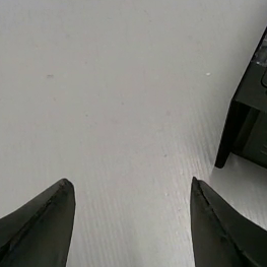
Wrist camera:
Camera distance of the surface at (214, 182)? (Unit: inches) Roughly 13.3 inches.
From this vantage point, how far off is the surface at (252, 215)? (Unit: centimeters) Roughly 32.3 centimeters.
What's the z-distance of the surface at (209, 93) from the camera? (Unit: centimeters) Roughly 36.9 centimeters.
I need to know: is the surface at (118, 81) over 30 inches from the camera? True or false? False.
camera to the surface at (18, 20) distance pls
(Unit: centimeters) Roughly 42.4 centimeters.
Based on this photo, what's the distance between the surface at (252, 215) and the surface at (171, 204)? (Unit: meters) Roughly 0.067 meters.
